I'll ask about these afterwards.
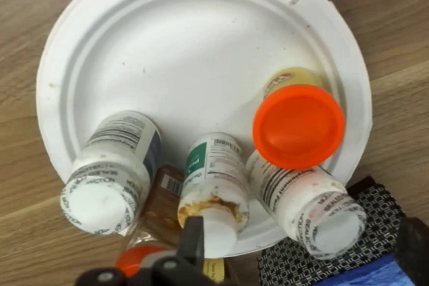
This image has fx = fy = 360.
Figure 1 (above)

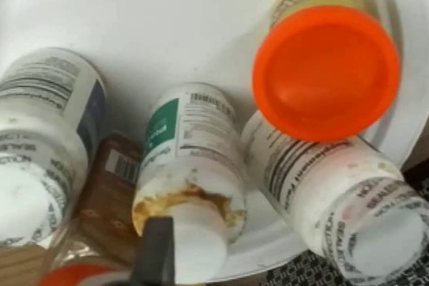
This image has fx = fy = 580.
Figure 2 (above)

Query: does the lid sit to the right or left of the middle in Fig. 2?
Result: right
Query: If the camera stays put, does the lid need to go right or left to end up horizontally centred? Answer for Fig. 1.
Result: left
